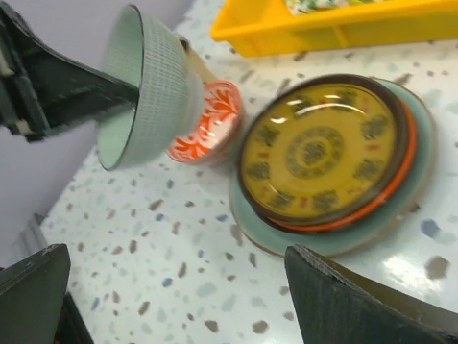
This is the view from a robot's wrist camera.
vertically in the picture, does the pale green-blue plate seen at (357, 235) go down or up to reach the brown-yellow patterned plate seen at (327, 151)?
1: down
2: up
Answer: 2
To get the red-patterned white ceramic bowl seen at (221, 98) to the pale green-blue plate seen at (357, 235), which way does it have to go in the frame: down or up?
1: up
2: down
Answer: 2
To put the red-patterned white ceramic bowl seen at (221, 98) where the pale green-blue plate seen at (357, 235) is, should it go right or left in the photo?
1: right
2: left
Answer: 1
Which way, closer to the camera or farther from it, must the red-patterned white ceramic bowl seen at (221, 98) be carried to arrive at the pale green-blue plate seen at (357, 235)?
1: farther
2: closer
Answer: 2
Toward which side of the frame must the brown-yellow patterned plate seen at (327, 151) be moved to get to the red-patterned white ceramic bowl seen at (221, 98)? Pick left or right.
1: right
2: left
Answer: 2
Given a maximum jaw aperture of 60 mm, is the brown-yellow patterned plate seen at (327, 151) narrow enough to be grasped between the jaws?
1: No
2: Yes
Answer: 1
